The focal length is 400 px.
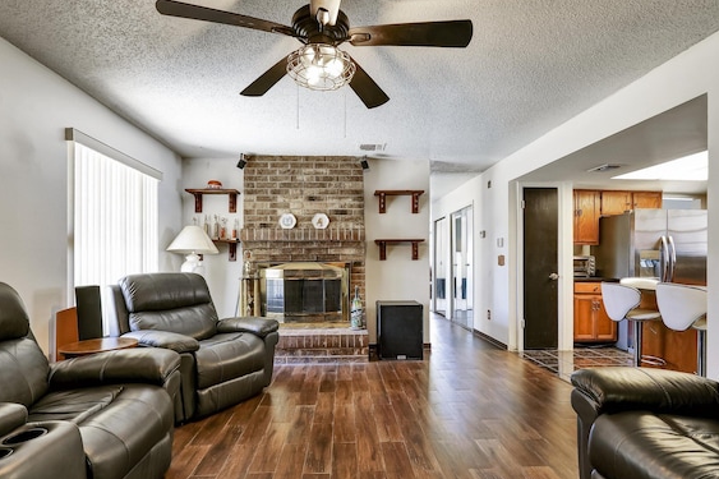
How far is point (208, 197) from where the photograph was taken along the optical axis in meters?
4.95

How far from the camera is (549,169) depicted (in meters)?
4.16

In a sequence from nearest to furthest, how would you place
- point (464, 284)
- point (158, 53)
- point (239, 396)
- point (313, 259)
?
point (158, 53) → point (239, 396) → point (313, 259) → point (464, 284)

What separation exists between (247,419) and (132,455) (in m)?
1.25

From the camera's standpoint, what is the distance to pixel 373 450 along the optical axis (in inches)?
89.8

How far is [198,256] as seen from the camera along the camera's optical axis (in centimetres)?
464

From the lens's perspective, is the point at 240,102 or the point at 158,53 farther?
the point at 240,102

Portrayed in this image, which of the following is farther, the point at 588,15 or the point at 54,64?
the point at 54,64

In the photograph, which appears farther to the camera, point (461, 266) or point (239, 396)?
point (461, 266)

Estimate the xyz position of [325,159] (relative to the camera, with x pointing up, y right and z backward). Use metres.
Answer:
(0.98, -0.42, -4.91)

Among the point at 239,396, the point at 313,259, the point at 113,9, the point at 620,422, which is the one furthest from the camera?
the point at 313,259

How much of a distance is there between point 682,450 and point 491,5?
200cm

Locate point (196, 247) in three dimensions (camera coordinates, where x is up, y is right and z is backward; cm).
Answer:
(-8, -173, -423)

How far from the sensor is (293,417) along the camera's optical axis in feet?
9.13

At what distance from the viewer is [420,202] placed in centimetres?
511

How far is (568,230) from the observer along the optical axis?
15.9 feet

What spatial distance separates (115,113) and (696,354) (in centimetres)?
535

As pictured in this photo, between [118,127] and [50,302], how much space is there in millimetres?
1617

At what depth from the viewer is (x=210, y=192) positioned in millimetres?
4769

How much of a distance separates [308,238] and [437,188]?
10.00 ft

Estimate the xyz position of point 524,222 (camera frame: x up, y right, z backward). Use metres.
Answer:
(0.19, 1.97, -4.82)

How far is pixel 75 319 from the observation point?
2777mm

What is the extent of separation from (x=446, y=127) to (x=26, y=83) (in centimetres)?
315
